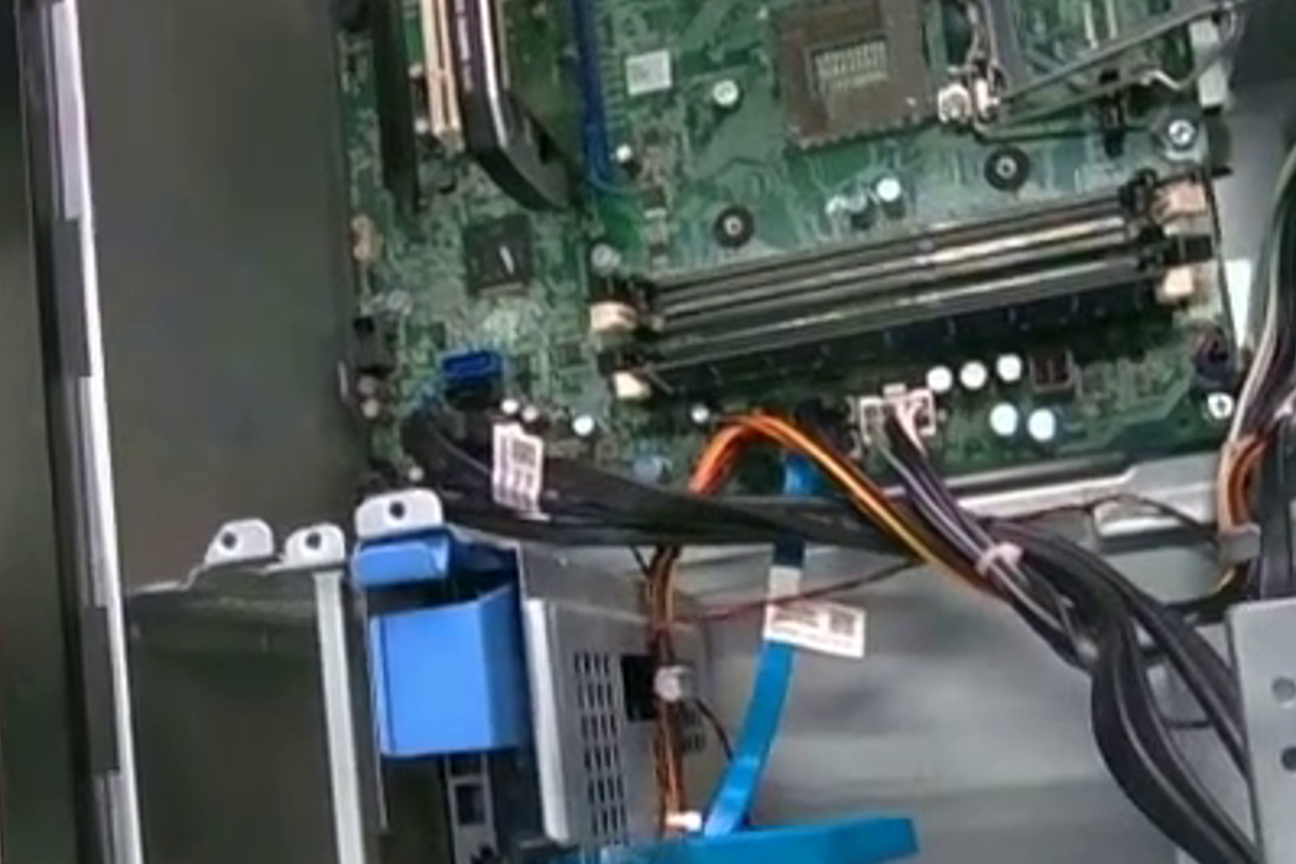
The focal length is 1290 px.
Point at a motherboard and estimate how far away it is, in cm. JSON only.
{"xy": [813, 125], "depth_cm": 36.0}
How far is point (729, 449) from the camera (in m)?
0.33
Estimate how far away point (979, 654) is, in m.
0.36
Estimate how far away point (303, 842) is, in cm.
33.7
